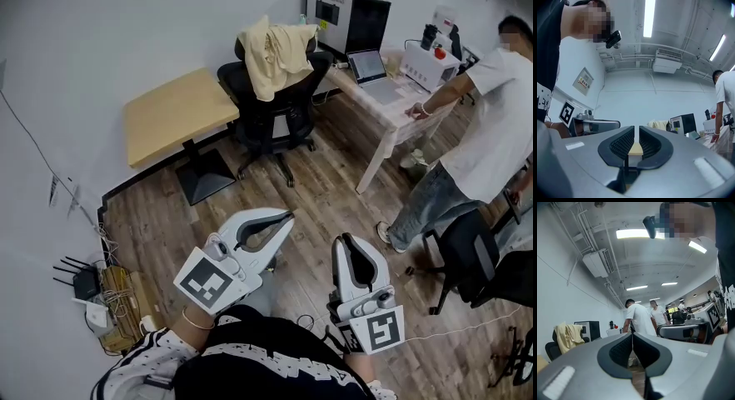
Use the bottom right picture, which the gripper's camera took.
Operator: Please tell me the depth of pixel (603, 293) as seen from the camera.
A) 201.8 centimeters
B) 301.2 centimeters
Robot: B
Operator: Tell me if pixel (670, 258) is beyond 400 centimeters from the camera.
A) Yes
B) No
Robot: B
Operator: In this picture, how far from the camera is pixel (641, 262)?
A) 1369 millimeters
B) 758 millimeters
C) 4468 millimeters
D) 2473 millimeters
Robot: D
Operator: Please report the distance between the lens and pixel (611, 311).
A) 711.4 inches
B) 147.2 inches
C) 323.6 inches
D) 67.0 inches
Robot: B
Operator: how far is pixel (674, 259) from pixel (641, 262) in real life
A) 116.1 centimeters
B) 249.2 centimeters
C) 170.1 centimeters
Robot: C
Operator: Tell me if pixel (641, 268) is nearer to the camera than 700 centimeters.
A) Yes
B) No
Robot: A
